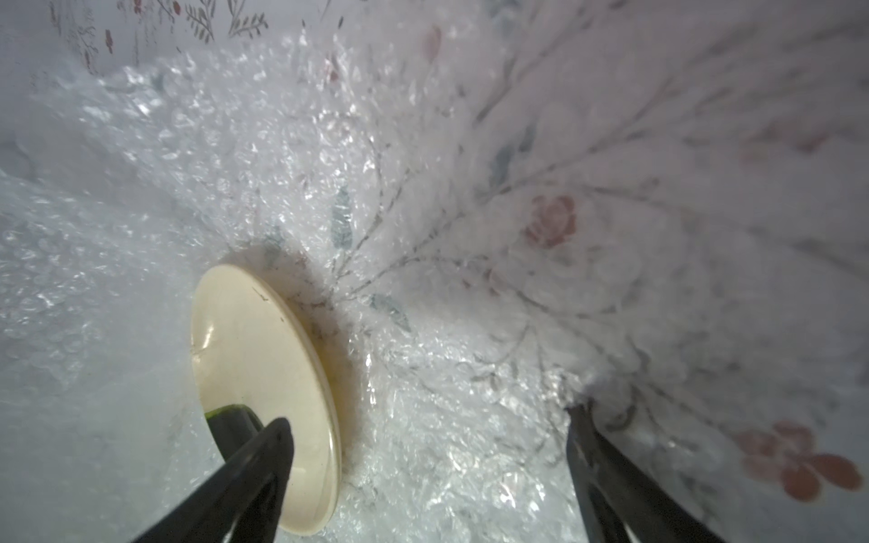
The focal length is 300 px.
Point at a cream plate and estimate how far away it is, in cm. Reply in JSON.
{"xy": [258, 368], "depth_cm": 20.8}
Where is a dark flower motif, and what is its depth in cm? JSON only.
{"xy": [783, 460], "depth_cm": 7.3}
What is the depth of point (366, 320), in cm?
14.2
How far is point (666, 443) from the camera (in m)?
0.085
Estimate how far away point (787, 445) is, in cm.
7.2
